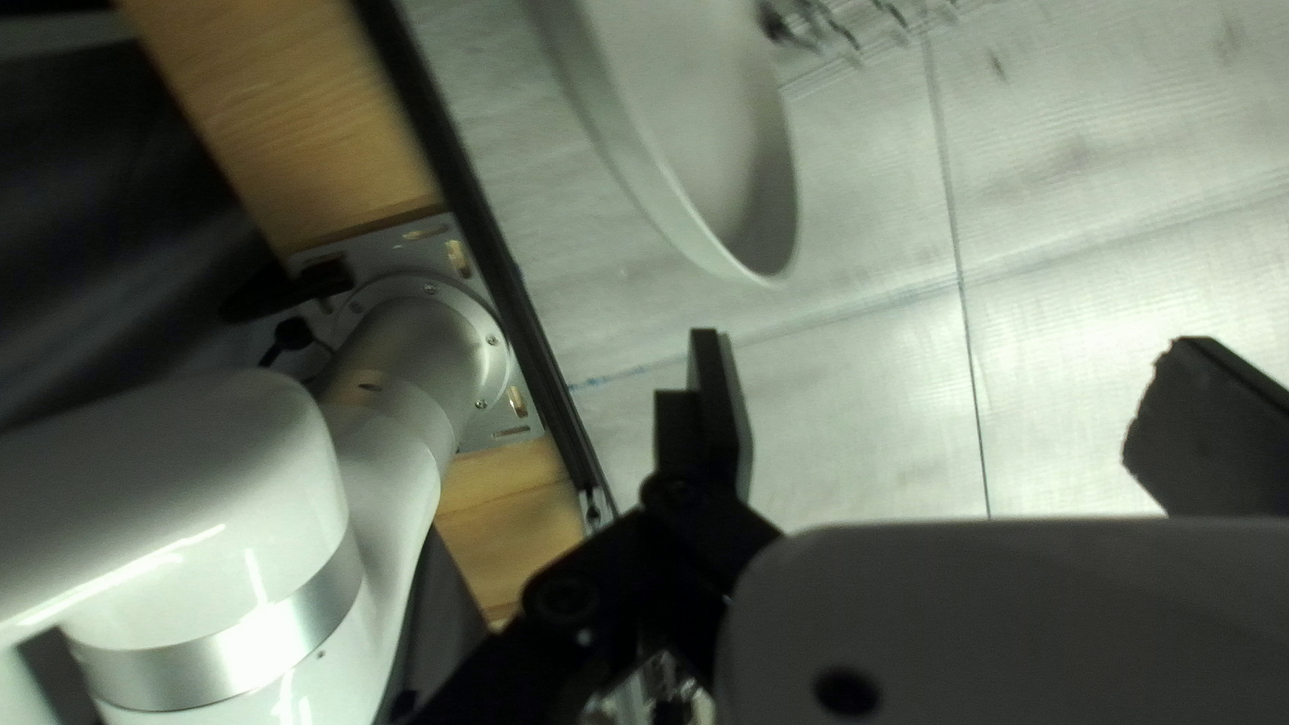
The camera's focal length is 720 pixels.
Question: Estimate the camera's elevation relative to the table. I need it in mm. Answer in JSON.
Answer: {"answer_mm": 484}

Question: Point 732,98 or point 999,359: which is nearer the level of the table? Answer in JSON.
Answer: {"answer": "point 999,359"}

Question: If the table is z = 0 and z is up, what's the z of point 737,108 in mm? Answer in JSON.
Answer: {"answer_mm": 43}

